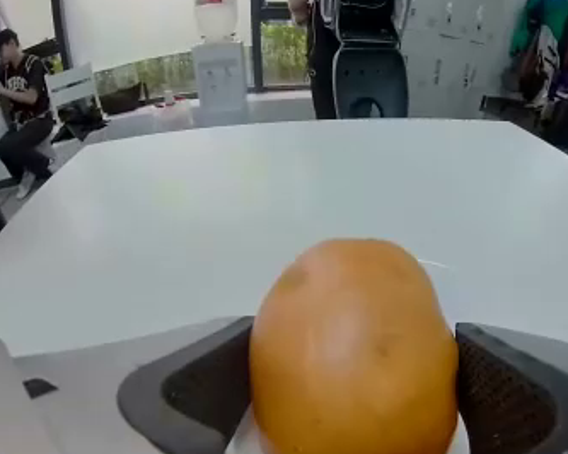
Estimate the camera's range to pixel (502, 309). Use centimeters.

14.5 centimeters

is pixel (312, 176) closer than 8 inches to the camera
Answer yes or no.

No

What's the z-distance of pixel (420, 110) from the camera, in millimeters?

1714 millimeters

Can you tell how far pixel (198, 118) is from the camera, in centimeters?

195.1 centimeters

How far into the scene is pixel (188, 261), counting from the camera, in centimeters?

22.6 centimeters

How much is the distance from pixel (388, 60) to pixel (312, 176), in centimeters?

85.7 centimeters

